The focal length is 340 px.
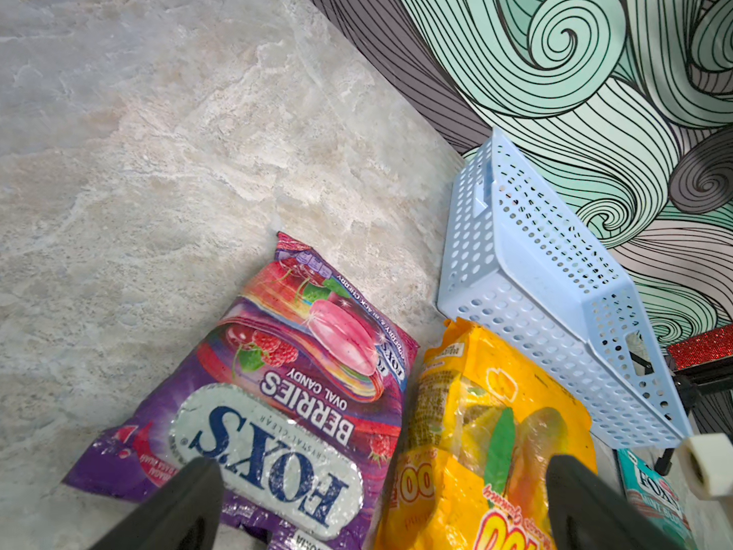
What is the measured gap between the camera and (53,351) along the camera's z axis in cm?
15.3

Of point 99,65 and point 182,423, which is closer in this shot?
point 182,423

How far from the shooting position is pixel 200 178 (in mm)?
236

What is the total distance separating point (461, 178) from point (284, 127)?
9.58 inches

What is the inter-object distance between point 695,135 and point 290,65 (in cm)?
58.0

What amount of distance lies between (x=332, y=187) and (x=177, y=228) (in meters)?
0.139

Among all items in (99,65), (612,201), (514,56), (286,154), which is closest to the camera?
(99,65)

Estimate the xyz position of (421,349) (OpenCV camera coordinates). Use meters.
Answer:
(0.047, 0.060, 0.284)

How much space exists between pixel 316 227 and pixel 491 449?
0.654ft

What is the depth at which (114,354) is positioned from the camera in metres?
0.164

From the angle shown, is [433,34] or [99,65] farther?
[433,34]

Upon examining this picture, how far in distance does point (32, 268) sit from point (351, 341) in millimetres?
155

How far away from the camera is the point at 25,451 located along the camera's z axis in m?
0.134

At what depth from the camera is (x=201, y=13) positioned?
0.314m

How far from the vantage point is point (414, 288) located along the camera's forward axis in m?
0.315

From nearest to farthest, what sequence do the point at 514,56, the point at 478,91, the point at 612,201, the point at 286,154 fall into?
1. the point at 286,154
2. the point at 514,56
3. the point at 478,91
4. the point at 612,201

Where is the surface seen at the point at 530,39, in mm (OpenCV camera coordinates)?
(226, -302, 457)

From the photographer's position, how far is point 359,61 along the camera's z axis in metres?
0.467

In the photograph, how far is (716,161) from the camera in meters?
0.491

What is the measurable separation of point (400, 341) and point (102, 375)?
167 millimetres

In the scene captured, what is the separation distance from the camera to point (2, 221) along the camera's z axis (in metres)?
0.164

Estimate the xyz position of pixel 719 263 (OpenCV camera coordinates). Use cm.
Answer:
(65.0, -1.9, 58.6)

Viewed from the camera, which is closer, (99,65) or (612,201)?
(99,65)
